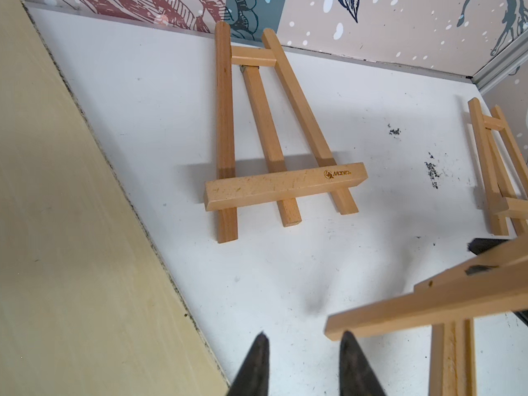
> how far forward must the claw go to be level with the board seen at x=17, y=202
A. 21.7 centimeters
B. 12.6 centimeters
B.
> Is the board seen at x=17, y=202 right of the gripper or left of it?
A. right
B. left
B.
